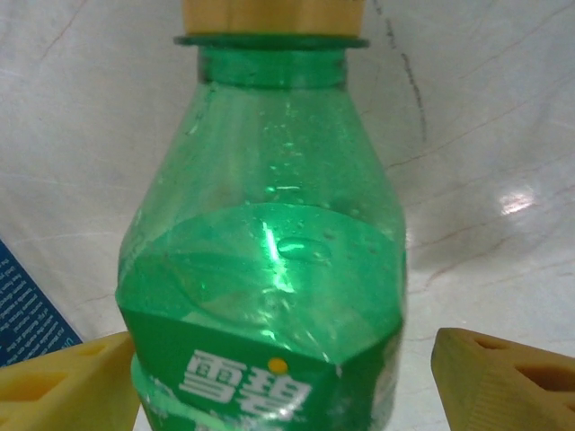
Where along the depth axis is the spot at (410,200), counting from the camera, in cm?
10 cm
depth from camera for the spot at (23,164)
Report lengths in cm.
12 cm
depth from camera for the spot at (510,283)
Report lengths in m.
0.11 m
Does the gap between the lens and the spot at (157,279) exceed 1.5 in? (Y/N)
Y
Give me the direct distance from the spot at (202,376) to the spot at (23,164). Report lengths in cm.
10 cm
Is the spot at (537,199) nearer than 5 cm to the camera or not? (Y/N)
N
